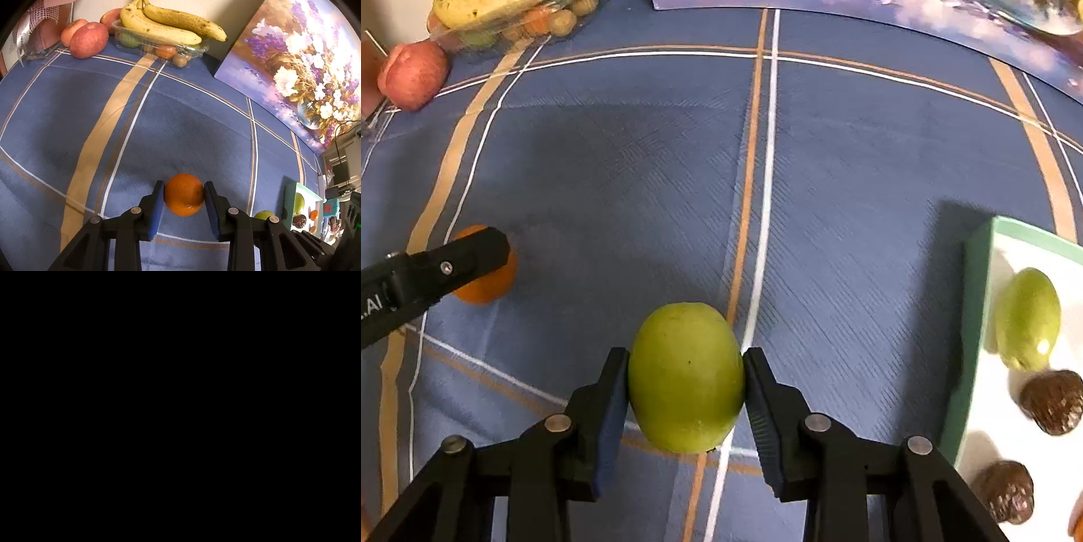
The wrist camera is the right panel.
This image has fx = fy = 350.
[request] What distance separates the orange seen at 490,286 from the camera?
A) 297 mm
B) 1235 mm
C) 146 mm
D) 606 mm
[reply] C
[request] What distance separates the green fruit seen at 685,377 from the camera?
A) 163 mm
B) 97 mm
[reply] B
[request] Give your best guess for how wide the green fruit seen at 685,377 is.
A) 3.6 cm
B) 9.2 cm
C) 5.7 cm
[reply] A
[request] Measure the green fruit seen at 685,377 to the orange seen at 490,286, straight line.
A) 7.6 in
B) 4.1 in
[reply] B
